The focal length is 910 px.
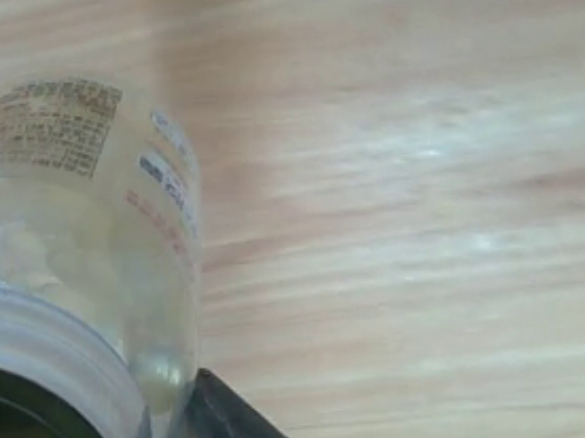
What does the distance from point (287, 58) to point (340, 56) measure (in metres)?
0.01

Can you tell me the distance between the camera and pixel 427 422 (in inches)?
11.32

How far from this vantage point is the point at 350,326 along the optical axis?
0.917 feet

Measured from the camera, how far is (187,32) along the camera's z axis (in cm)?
25.6

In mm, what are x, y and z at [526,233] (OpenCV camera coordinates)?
(61, 5, 274)

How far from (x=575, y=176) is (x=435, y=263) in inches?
1.65

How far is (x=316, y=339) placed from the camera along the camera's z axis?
28.0 centimetres

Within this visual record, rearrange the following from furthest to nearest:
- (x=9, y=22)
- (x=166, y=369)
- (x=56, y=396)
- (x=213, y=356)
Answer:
(x=213, y=356), (x=9, y=22), (x=166, y=369), (x=56, y=396)

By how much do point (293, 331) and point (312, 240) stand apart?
29 mm

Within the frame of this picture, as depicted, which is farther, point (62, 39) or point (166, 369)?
point (62, 39)

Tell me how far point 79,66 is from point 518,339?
148 mm

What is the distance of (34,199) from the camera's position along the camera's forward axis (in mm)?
131

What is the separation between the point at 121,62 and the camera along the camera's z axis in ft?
0.85

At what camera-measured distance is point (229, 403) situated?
0.12 metres

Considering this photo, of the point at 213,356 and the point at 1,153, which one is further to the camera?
the point at 213,356

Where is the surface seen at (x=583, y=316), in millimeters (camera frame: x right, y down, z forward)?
(78, 28, 280)

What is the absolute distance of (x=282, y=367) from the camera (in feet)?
0.93

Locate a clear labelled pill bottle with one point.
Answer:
(37, 339)
